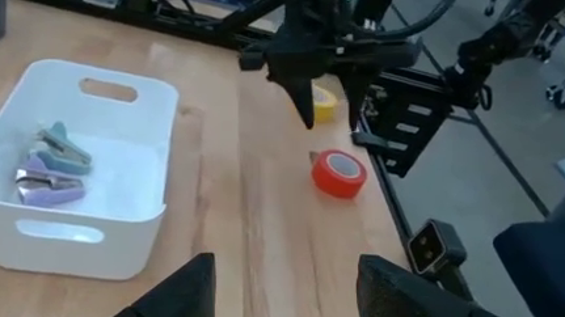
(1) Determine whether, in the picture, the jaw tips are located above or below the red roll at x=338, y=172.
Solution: below
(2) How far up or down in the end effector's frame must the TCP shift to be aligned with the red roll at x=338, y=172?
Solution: 0.091 meters down
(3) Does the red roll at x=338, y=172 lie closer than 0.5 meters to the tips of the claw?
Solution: yes
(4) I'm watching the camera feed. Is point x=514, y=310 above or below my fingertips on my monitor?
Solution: below
